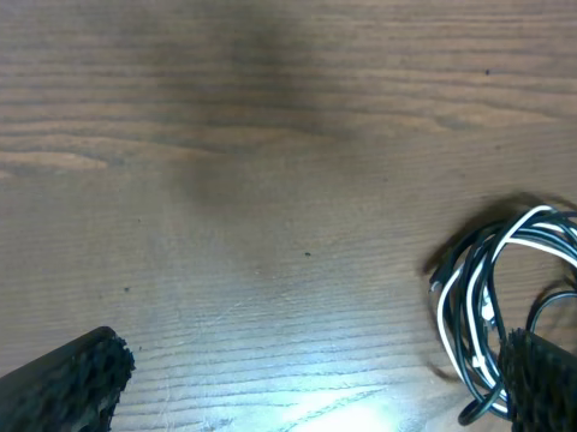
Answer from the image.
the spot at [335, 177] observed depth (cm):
28.1
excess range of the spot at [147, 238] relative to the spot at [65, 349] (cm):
18.7
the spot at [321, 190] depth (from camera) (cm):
28.0
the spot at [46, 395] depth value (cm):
7.0
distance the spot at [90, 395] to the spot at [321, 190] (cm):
21.4
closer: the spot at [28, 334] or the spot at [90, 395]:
spot at [90, 395]
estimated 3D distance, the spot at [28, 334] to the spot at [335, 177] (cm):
22.8
